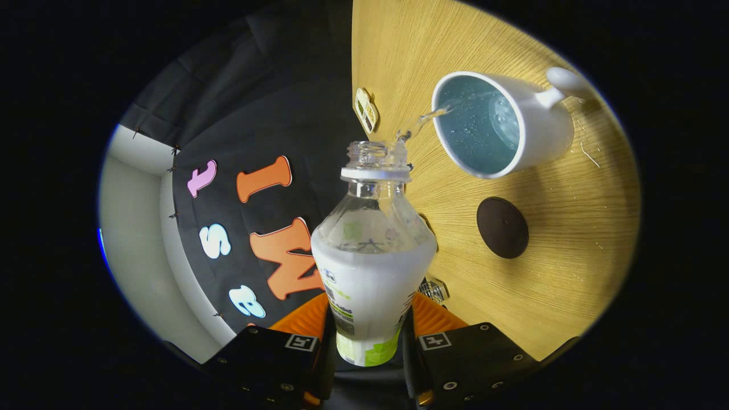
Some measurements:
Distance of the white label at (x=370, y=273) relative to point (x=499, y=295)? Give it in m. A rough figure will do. I get 0.40 m.
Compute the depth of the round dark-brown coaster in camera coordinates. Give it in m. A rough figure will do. 0.26 m from the camera.
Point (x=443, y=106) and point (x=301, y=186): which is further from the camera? Point (x=301, y=186) lies farther out.
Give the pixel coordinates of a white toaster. This image doesn't seem to have a white toaster in it.
